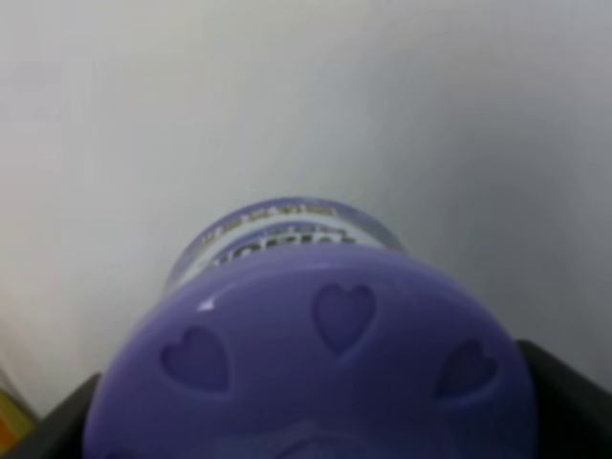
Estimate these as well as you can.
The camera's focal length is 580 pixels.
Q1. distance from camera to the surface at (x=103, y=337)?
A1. 16.1 centimetres

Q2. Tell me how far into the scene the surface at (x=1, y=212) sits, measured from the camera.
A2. 15.5 centimetres

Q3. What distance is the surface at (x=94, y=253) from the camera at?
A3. 15.7 centimetres

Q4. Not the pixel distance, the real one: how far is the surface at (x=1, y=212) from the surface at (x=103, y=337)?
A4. 4.3 centimetres

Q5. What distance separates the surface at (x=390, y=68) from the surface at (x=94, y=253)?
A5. 9.2 centimetres

